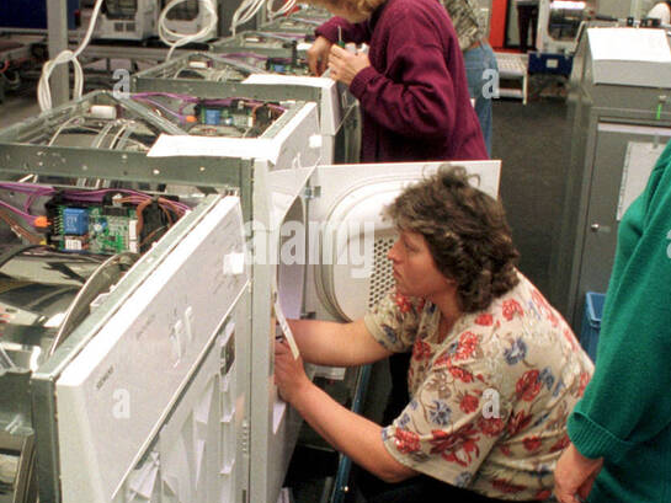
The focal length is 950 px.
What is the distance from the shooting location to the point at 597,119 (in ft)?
10.0

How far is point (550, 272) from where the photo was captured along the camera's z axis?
4.01 meters

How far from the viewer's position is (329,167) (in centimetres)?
238

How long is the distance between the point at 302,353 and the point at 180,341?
1000 mm

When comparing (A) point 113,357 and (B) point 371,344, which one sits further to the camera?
(B) point 371,344

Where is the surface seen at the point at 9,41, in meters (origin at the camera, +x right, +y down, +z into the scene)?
(-2.57, -1.65, 7.51)

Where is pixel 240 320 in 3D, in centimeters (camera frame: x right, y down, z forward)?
(-17, 12, 167)

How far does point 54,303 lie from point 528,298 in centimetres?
99

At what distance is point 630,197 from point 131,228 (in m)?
1.87

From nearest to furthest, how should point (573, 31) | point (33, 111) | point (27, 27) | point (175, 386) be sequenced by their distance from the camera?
point (175, 386) < point (33, 111) < point (27, 27) < point (573, 31)

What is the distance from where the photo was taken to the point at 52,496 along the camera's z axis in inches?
37.7

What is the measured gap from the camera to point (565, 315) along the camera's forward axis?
336cm

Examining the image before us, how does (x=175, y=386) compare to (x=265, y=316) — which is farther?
(x=265, y=316)

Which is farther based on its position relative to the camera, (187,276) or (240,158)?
(240,158)

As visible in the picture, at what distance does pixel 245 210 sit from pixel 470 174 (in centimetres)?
89

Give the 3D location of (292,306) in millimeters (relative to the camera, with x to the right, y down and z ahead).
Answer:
(-111, 143, 2415)

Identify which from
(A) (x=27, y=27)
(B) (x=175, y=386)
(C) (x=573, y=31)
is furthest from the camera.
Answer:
(C) (x=573, y=31)

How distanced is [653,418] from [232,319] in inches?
27.3

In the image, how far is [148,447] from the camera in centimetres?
113

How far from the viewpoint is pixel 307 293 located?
7.98ft

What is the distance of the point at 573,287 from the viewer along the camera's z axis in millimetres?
3220

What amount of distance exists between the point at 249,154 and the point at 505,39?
34.8ft

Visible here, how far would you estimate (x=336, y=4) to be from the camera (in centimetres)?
281
